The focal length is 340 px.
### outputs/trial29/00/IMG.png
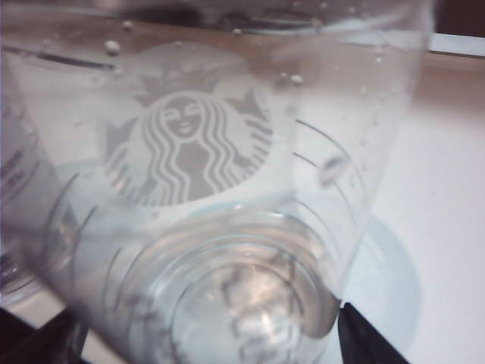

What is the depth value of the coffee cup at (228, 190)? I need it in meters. 0.215m
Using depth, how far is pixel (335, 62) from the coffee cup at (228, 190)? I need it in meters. 0.175m
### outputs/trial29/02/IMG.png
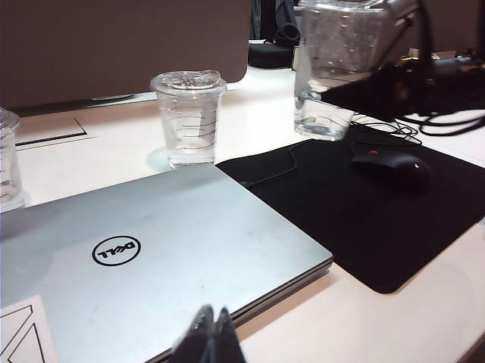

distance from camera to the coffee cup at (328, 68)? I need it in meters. 0.392m
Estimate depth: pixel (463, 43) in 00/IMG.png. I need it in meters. 0.316m
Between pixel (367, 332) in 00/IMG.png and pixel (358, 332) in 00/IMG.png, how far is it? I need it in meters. 0.002m
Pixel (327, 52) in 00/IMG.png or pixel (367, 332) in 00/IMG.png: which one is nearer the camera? pixel (367, 332) in 00/IMG.png
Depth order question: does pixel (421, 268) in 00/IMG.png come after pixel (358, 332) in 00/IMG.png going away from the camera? yes
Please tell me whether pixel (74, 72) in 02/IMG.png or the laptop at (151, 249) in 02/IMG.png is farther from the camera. pixel (74, 72) in 02/IMG.png
